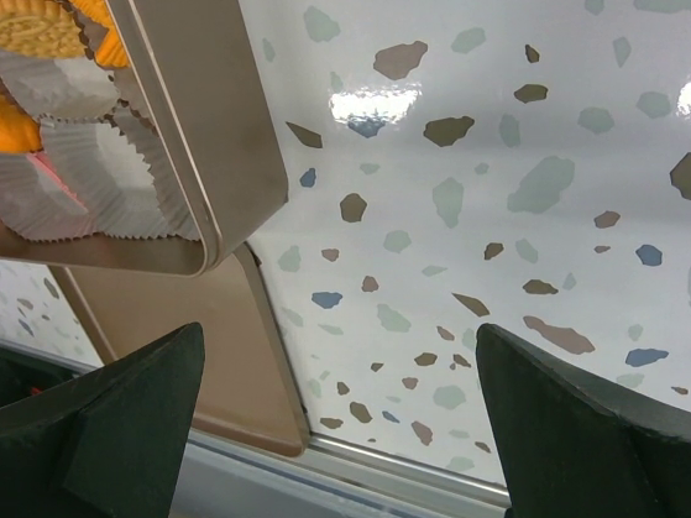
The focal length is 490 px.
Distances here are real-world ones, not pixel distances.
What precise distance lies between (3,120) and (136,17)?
13.1cm

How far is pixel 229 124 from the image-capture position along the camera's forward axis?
19.4 centimetres

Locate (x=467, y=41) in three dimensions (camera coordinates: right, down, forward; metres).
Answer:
(0.041, -0.073, 0.166)

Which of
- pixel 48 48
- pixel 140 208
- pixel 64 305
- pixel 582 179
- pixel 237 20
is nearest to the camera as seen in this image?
pixel 582 179

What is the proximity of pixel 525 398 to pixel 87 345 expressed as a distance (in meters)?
0.418

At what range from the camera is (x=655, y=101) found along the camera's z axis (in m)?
0.152

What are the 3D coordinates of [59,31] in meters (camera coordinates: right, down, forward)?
(-0.121, -0.096, 0.207)

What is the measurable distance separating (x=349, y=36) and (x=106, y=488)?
163 millimetres

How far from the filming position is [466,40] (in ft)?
0.544

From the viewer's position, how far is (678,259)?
174mm

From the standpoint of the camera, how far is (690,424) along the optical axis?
0.233ft

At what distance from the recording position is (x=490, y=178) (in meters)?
0.188

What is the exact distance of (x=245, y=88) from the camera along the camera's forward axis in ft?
0.660

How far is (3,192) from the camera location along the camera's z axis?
0.939 feet

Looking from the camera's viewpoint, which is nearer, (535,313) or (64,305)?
(535,313)

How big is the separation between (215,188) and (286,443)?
234 millimetres

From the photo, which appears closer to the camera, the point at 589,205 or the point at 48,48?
the point at 589,205

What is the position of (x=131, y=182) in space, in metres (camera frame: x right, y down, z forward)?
(-0.120, -0.043, 0.273)

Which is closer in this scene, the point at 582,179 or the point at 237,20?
the point at 582,179

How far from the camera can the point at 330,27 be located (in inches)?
7.21

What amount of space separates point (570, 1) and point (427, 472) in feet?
0.878

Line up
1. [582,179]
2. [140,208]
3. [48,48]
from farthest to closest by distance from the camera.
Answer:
[140,208]
[48,48]
[582,179]

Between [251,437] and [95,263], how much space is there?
0.643 ft
